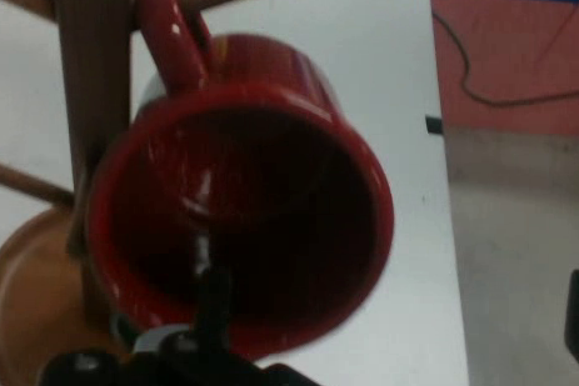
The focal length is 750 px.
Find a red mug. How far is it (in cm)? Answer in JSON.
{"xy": [241, 173], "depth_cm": 32.0}
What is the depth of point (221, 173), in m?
0.319
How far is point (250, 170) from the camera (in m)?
0.319
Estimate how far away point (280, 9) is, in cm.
64.9
